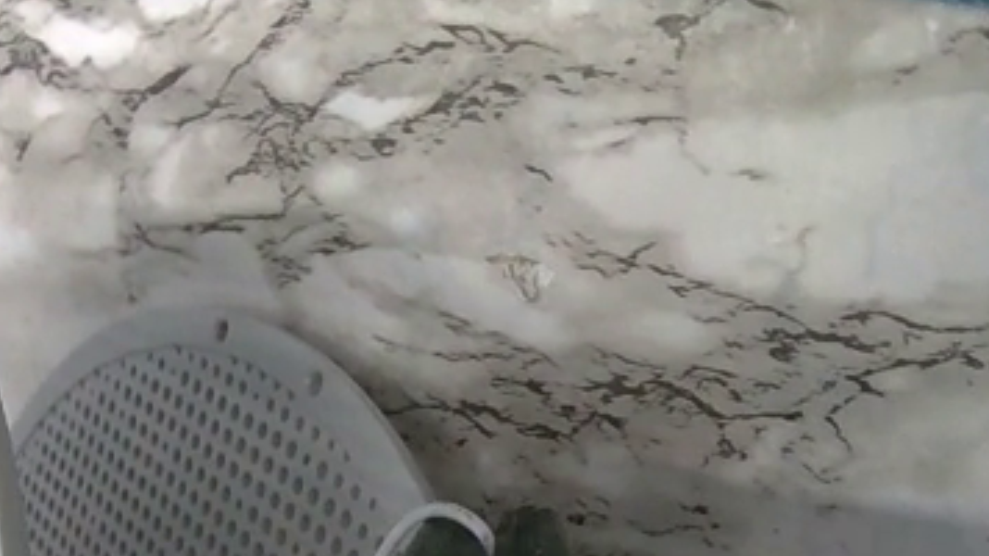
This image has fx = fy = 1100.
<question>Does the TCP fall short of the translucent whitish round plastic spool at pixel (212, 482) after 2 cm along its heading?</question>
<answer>yes</answer>
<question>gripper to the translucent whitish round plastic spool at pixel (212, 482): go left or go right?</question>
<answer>left</answer>
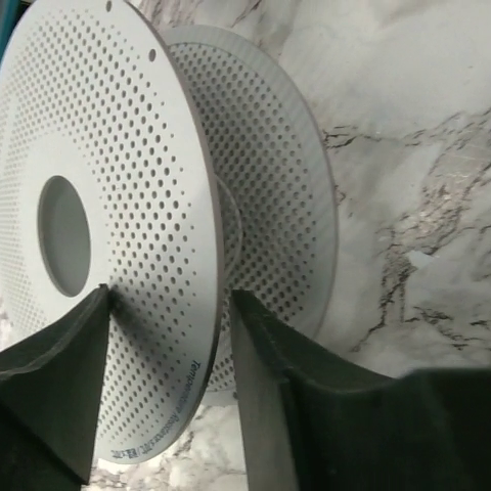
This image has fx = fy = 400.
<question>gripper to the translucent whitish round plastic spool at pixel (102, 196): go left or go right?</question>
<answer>left</answer>
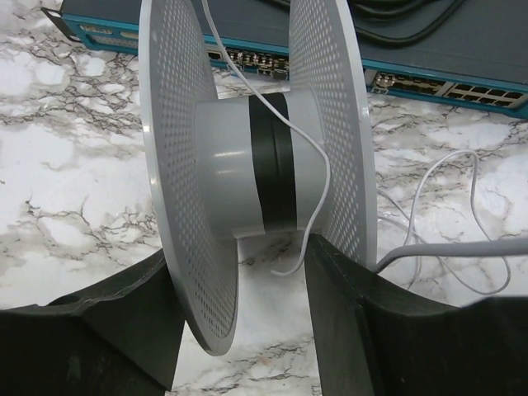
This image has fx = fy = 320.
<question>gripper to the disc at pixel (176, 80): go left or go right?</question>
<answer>left</answer>
